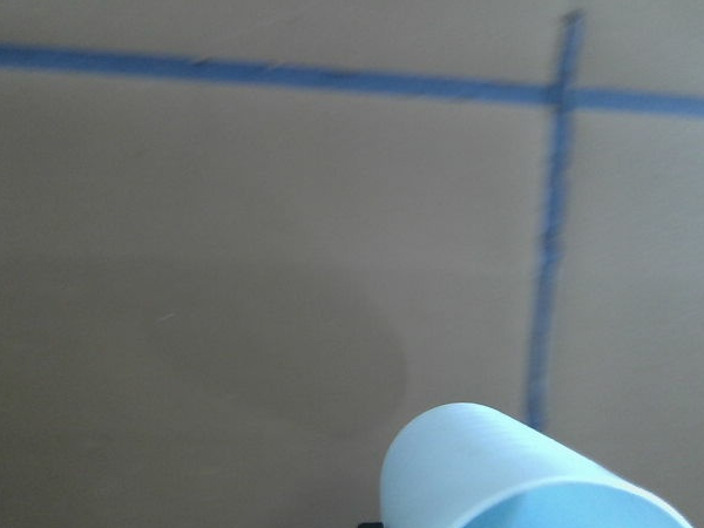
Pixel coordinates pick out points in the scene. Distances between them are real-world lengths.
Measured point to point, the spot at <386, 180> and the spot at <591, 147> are 9.9 centimeters apart.
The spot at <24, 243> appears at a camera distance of 23.3 centimeters.
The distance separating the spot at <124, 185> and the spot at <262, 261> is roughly 6.7 centimeters.
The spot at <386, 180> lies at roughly 24.9 centimeters from the camera.
